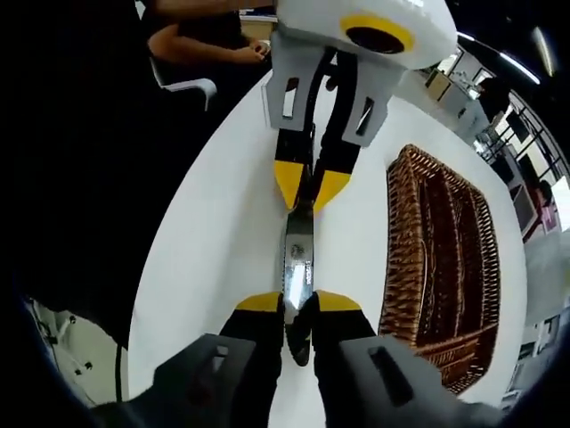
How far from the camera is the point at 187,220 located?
0.16 metres

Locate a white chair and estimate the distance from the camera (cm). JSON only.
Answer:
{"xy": [191, 86], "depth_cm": 39.7}

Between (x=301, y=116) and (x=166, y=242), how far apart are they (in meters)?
0.16

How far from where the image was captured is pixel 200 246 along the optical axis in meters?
0.15

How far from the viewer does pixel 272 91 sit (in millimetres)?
95

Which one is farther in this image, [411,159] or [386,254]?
[411,159]

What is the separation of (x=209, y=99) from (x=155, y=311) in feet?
1.75

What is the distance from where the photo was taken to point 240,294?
0.14 m

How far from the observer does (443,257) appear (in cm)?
18.3

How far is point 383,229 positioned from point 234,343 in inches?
8.05

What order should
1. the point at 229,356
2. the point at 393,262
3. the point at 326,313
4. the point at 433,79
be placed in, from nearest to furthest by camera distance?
the point at 229,356 → the point at 326,313 → the point at 393,262 → the point at 433,79

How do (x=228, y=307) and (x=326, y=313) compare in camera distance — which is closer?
(x=326, y=313)

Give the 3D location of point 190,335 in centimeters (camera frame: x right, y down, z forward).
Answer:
(-8.9, 10.9, 11.2)

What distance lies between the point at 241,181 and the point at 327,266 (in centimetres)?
12.7

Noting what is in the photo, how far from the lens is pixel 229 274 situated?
14.8 cm

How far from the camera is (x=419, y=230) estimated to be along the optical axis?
0.510 ft

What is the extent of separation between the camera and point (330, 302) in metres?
0.09

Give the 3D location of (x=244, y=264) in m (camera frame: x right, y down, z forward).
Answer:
(-0.045, 0.050, 0.157)

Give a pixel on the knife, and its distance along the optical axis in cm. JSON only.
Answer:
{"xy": [298, 254], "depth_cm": 12.0}
